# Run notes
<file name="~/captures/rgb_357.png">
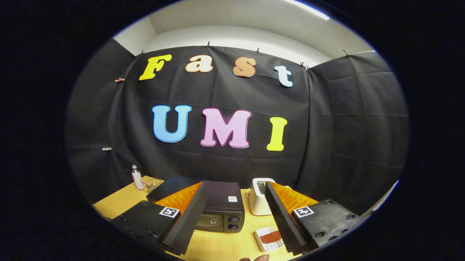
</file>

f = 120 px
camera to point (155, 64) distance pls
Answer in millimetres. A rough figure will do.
738 millimetres
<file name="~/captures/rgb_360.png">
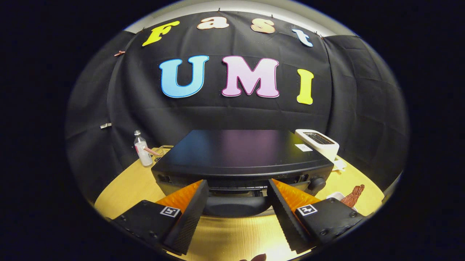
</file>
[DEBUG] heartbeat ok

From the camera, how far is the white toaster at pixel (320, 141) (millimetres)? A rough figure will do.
353 millimetres
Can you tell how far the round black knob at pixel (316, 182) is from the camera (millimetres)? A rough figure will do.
160 millimetres
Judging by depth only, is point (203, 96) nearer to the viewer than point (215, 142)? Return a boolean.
False
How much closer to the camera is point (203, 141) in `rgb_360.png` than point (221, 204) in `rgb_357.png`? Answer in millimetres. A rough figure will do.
51 millimetres
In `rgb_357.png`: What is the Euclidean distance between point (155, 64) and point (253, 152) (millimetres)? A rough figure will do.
1322 millimetres
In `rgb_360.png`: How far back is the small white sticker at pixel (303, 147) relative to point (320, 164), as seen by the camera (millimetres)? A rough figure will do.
71 millimetres
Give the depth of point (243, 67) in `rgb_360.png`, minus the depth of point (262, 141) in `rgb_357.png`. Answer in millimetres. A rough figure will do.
-285 millimetres
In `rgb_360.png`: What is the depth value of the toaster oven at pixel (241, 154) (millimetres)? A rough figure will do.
219 millimetres
